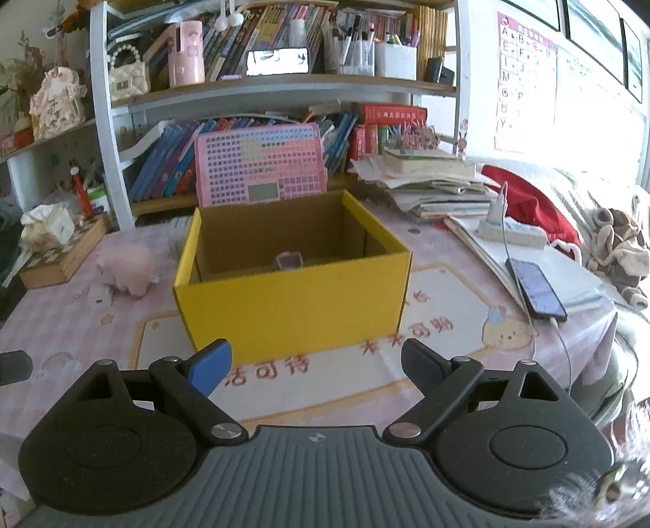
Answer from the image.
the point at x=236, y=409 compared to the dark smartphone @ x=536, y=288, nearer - the point at x=236, y=409
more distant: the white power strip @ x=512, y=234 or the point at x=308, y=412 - the white power strip @ x=512, y=234
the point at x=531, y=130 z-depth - 1.087 meters
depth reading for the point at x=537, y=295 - 0.386 meters
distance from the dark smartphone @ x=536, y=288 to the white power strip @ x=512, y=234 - 0.182 meters
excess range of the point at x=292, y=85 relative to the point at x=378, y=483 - 0.656 meters
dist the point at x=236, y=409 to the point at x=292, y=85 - 0.755 meters
